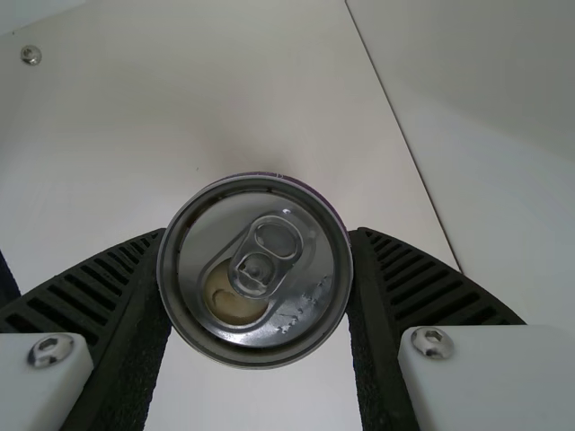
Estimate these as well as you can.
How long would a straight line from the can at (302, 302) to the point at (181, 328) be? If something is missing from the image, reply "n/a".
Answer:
Best guess: 0.033 m.
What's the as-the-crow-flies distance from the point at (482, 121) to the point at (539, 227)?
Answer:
Approximately 0.088 m.
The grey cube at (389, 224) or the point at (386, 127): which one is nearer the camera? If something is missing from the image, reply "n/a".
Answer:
n/a
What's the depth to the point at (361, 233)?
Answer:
The point at (361, 233) sits about 0.115 m away.
